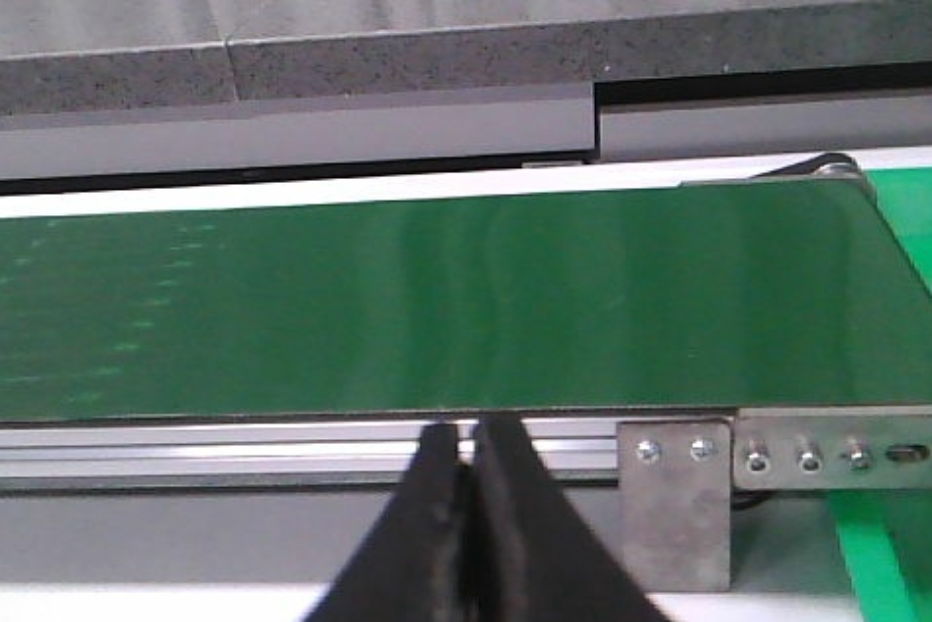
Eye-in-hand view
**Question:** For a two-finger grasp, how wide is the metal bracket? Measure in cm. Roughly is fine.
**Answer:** 3 cm

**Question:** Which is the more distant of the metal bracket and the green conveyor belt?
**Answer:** The green conveyor belt

